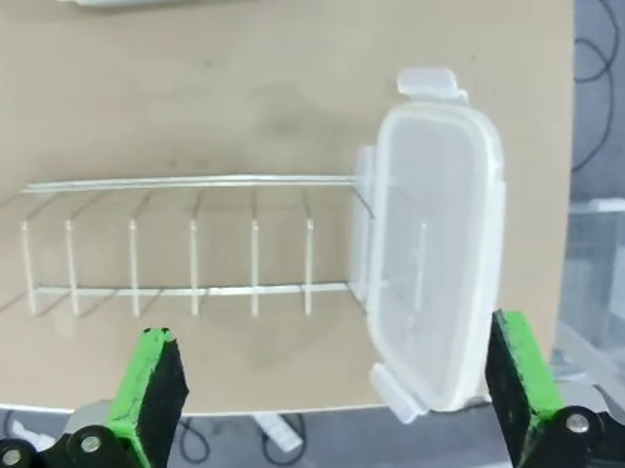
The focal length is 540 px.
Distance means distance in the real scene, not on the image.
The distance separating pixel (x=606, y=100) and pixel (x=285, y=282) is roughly 1.26 metres.
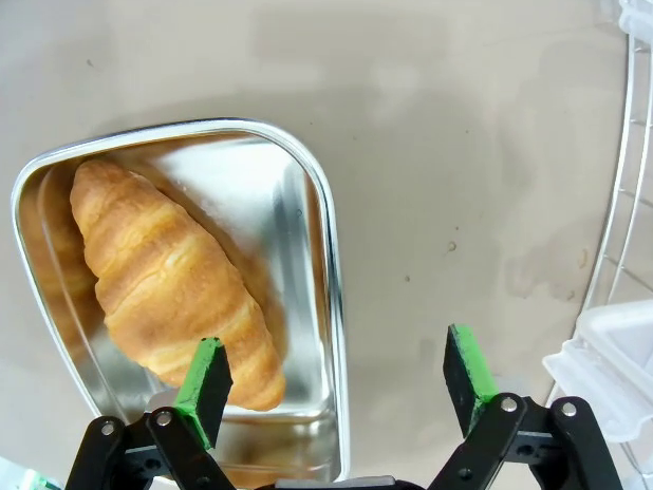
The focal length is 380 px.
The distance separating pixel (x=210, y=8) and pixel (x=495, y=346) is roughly 0.22 metres.
